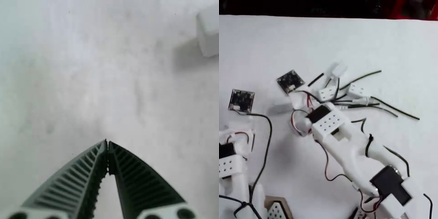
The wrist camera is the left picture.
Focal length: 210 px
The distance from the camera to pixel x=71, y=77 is 6.7 inches.
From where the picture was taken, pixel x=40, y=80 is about 7.0 inches away.
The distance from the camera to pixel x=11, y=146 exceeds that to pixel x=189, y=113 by 1.3 inches.
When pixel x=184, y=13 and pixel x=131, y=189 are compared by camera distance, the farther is pixel x=184, y=13.
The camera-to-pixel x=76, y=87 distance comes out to 6.7 inches.
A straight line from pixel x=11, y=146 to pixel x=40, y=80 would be 2.4 inches long.
